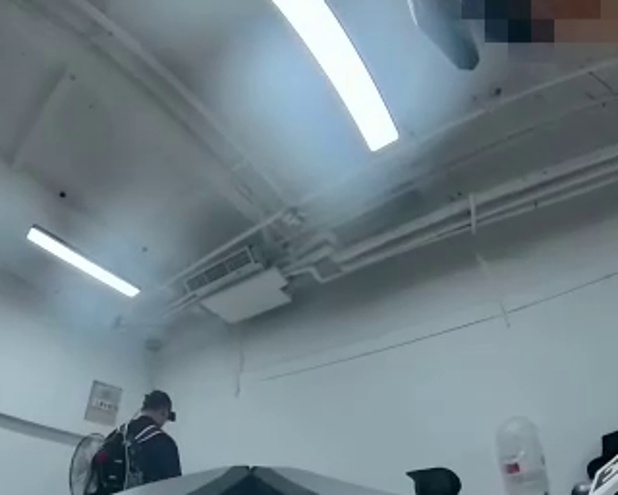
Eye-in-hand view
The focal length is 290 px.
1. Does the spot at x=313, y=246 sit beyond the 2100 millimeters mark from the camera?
Yes.
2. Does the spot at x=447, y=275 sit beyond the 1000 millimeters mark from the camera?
Yes.
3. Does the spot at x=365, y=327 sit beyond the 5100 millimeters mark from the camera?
No.
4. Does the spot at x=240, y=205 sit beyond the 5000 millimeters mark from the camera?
No.
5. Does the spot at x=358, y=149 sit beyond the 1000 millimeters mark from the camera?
Yes.
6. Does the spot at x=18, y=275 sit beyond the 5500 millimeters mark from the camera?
No.
